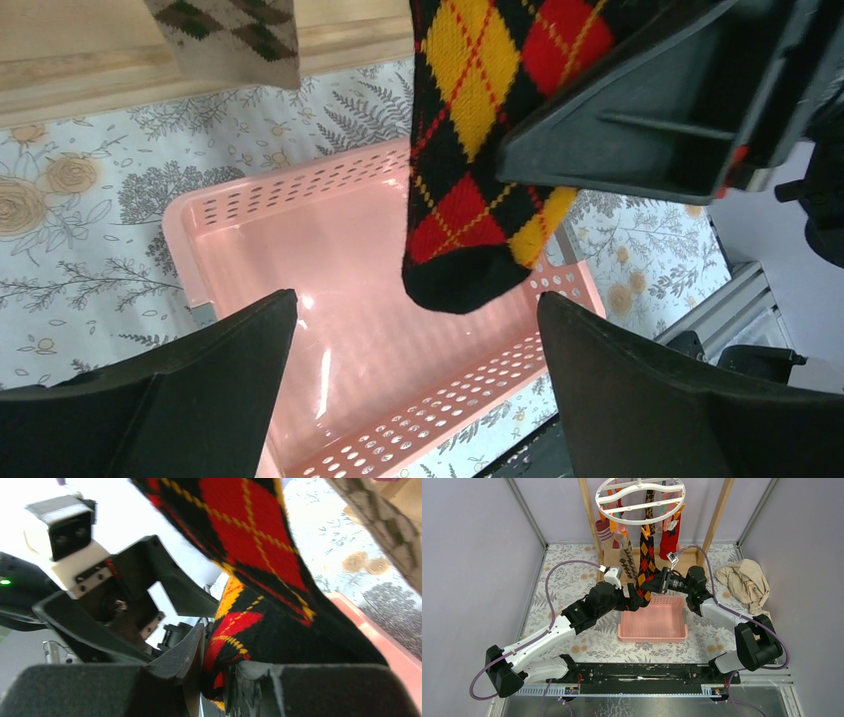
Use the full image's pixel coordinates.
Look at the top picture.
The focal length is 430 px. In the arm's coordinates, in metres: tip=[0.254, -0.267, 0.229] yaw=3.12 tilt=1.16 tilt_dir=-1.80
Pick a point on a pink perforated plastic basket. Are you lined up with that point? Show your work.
Pink perforated plastic basket: pixel (299, 193)
Where the gripper would land if lowered straight down: (299, 324)
Gap right in the image ≈ -0.013 m
Gap up in the image ≈ 0.098 m
Image right, in the arm's axes = (cos(yaw), sin(yaw)) = (cos(3.12), sin(3.12)) = (-1.000, 0.022)
Image up, in the arm's axes = (-sin(yaw), cos(yaw)) = (-0.022, -1.000)
Move = gap right · image right + gap up · image up = -0.013 · (-1.000, 0.022) + 0.098 · (-0.022, -1.000) = (0.011, -0.098) m
Target = tip + move = (0.254, -0.267) + (0.011, -0.098) = (0.265, -0.365) m
Length of the move = √(0.011² + (-0.098)²) = 0.099 m
Lined up (within 0.02 m)? 0.099 ≥ 0.02, so no
